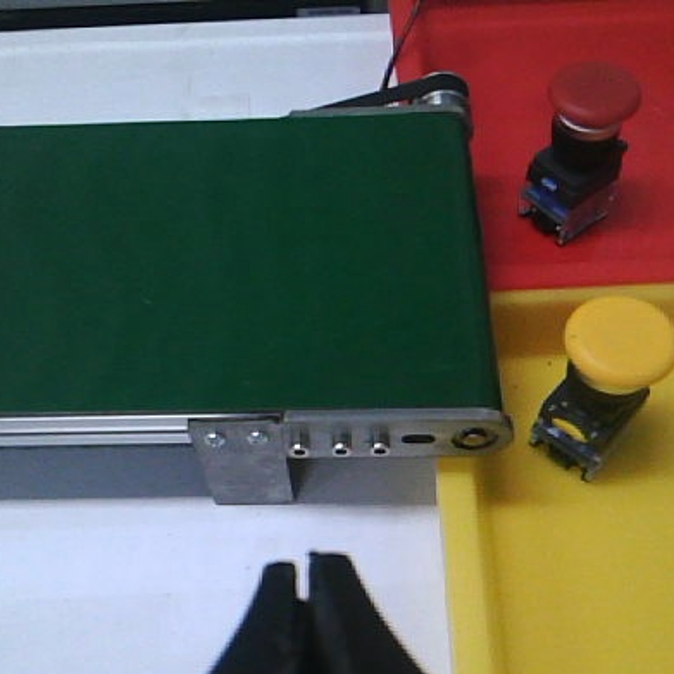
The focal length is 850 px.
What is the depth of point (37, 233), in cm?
34.4
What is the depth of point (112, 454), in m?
0.37
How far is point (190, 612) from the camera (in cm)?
33.4
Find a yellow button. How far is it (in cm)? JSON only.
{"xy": [621, 340], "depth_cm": 29.4}
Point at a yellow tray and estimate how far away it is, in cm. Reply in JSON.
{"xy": [655, 616], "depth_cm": 32.0}
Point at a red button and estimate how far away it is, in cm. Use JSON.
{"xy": [593, 95], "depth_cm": 36.0}
